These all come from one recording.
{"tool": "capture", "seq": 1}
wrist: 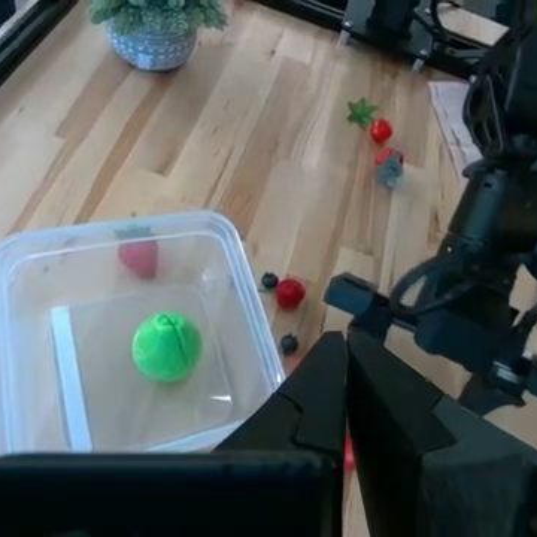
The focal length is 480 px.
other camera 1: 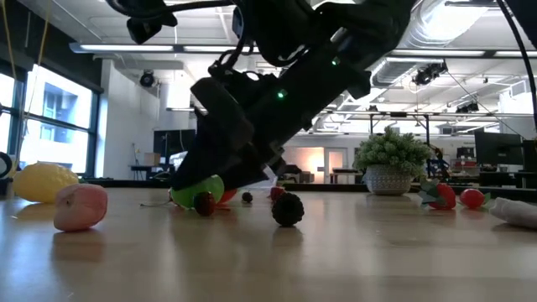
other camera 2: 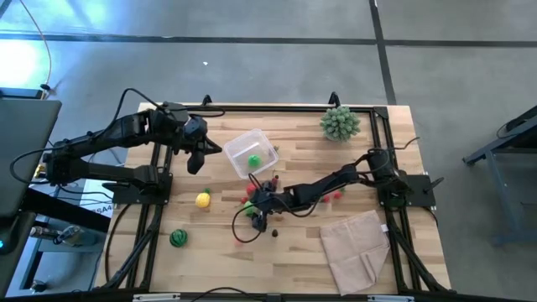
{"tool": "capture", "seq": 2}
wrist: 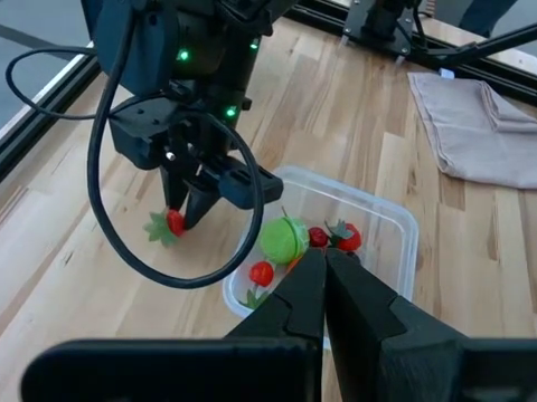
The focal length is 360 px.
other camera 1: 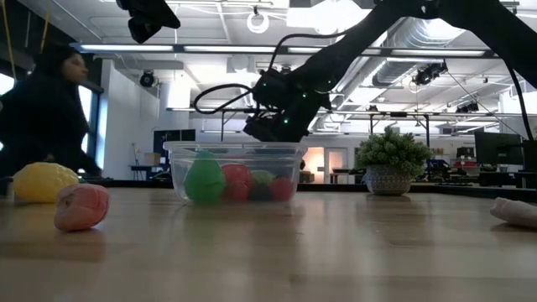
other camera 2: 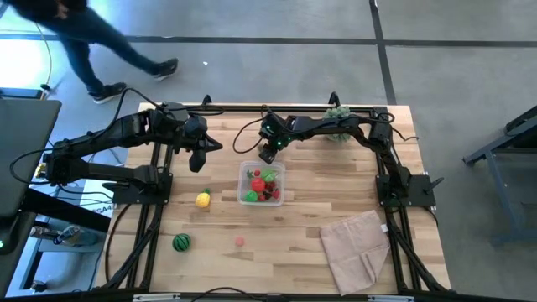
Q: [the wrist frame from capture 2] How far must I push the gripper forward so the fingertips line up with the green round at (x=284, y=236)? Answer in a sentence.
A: Counting only the direction the gripper points, the green round at (x=284, y=236) is ahead of the jaw tips by 10.1 in.
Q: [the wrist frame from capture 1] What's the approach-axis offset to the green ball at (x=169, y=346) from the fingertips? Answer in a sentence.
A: Moving straight along its axis, the tool tip reaches the level of the green ball at (x=169, y=346) after 8.5 in.
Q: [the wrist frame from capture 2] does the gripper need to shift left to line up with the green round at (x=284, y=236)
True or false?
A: True.
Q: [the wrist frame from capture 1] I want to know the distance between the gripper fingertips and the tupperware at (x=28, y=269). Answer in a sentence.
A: Measured at the fingertips, my distance to the tupperware at (x=28, y=269) is 14.0 in.
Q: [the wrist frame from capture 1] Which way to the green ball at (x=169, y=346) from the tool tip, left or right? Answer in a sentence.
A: To reach the green ball at (x=169, y=346), the hand has to go left.
